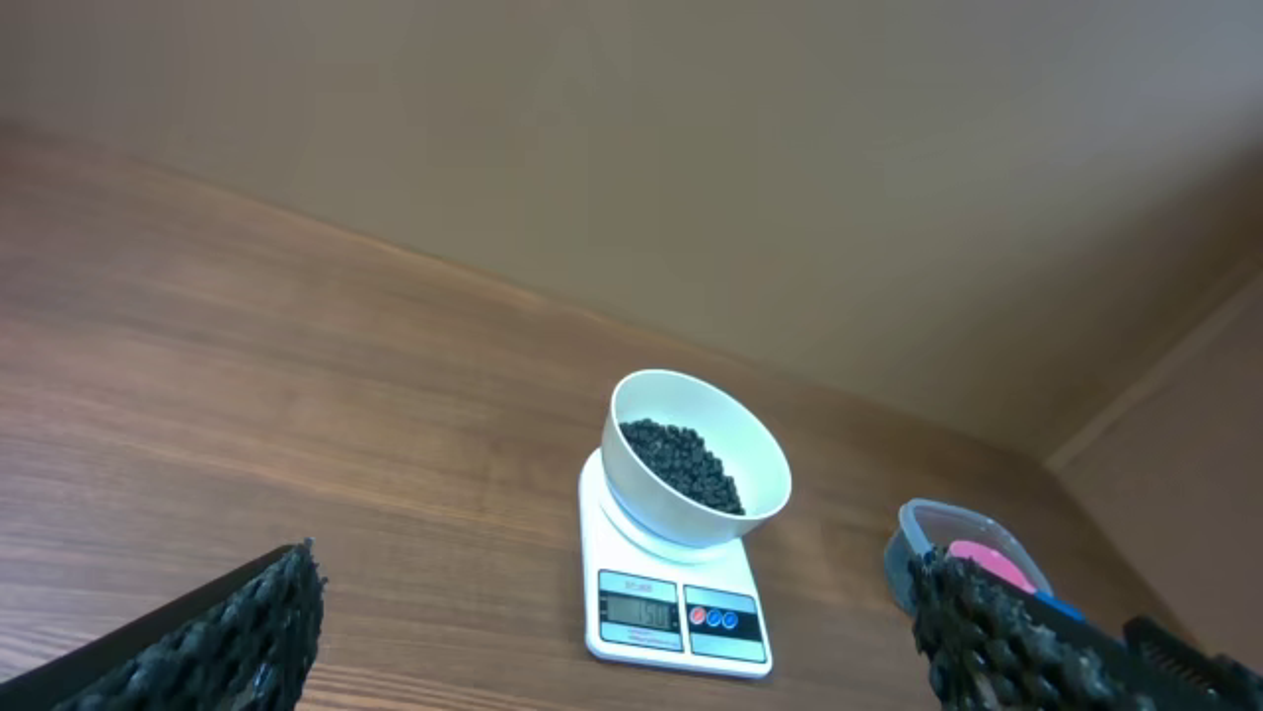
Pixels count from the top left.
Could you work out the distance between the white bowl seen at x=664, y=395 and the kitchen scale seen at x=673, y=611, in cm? Straight line: 18.6 cm.
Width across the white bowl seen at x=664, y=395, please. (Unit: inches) Just about 6.2 in.
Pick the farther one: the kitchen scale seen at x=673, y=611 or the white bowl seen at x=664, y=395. The white bowl lies farther out.
